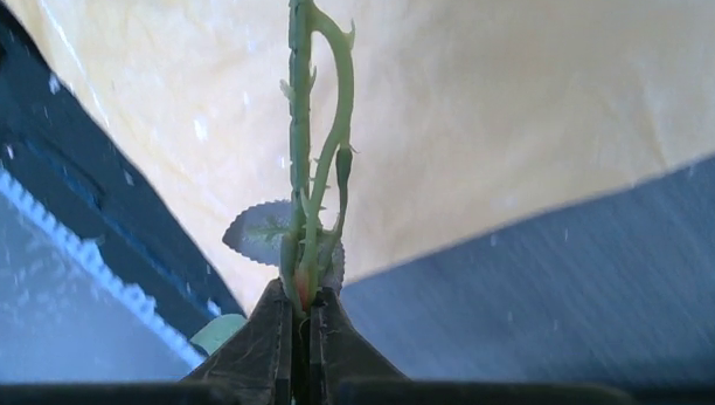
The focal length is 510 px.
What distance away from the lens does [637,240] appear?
0.24 meters

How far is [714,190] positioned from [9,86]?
0.38m

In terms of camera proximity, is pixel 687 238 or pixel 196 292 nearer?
pixel 687 238

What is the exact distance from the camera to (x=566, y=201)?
0.23 metres

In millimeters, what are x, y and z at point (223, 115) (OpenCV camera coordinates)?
(-72, -46, 267)

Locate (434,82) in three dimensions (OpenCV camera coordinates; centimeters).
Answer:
(3.3, -5.2, 22.6)

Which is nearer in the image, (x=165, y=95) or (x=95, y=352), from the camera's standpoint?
(x=165, y=95)

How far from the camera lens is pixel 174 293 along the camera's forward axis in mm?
354

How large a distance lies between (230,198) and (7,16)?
16.5cm

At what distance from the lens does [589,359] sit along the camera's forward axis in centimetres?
28.2

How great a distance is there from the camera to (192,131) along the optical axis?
0.28 m

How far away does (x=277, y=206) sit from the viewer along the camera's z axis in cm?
13.5

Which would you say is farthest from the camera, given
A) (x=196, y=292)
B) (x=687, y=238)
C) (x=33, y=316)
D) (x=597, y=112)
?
(x=33, y=316)

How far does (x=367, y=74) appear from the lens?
9.18 inches

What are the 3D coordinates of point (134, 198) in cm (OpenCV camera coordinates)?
(-14.5, -0.3, 31.8)

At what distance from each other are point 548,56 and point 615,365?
0.572 feet

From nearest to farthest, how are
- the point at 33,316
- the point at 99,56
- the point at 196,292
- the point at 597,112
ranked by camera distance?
the point at 597,112 < the point at 99,56 < the point at 196,292 < the point at 33,316

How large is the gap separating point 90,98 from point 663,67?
284mm

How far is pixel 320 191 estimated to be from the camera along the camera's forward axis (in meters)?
0.13

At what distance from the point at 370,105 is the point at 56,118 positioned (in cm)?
20.5

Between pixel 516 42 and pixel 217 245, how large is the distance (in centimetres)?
20.8

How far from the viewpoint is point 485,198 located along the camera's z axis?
0.24m

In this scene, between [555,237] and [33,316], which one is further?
[33,316]
